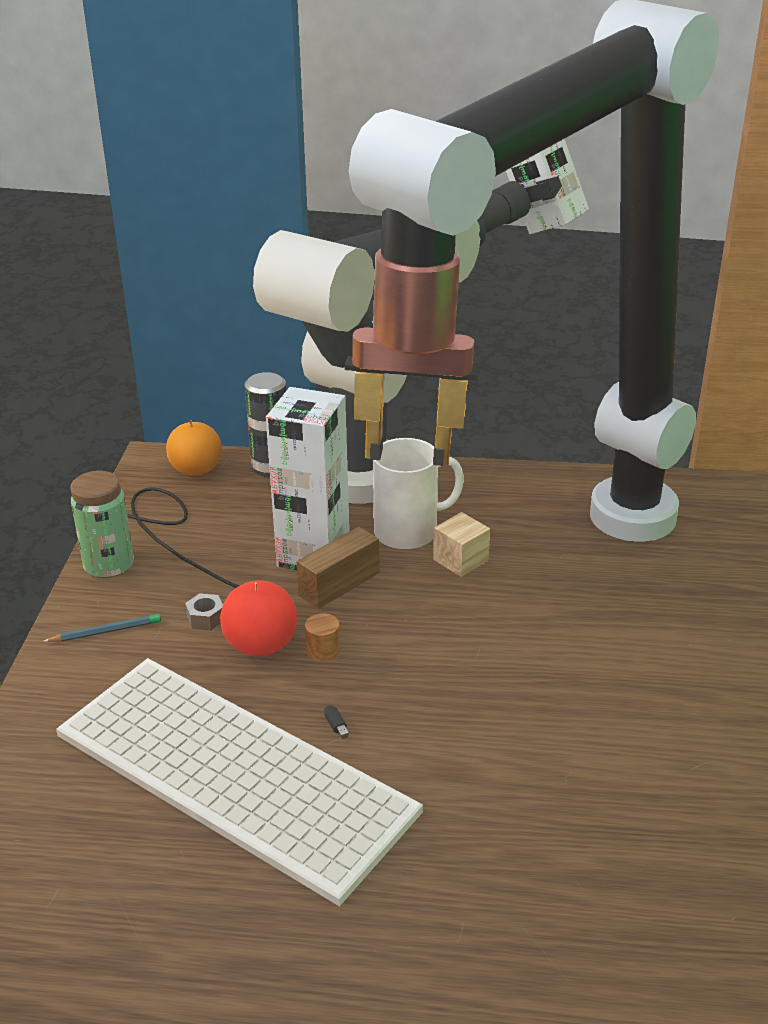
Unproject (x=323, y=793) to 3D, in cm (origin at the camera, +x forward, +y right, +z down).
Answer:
(114.8, -5.7, 26.6)

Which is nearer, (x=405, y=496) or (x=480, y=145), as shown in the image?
(x=480, y=145)

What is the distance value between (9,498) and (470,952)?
248.4cm

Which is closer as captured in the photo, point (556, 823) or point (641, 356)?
point (556, 823)

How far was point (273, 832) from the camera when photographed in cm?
110.6

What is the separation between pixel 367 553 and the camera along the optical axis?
1.416 metres

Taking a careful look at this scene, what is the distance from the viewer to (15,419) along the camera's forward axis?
3568 mm

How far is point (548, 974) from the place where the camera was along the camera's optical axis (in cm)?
100.2

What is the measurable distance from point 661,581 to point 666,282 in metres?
0.354

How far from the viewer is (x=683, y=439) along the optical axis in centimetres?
144.8

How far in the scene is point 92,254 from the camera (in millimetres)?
4573

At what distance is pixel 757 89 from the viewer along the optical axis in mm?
1898

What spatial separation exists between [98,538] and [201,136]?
1.782 metres

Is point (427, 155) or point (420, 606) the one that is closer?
point (427, 155)

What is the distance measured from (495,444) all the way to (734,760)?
2.275 metres

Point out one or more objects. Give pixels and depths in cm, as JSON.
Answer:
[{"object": "plug", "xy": [336, 721], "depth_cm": 122.8}, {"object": "block", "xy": [461, 544], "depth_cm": 141.6}]

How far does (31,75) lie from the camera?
486.2cm

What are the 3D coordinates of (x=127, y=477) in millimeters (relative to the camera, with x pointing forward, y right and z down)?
(1626, -343, -46)
